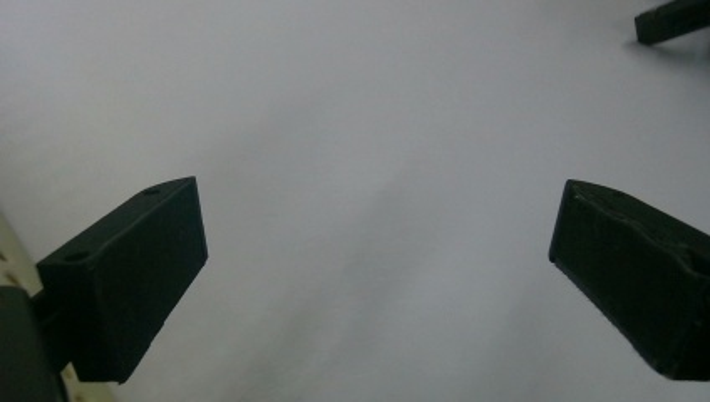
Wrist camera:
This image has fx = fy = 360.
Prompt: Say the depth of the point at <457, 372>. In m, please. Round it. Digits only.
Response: 0.15

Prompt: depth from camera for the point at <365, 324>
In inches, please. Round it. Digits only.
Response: 6

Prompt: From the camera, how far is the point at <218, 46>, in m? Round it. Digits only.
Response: 0.24

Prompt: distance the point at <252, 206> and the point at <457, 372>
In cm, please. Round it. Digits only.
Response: 12

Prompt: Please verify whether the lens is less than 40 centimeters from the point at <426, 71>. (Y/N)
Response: Y.

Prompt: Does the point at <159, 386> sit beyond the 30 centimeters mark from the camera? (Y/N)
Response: N.

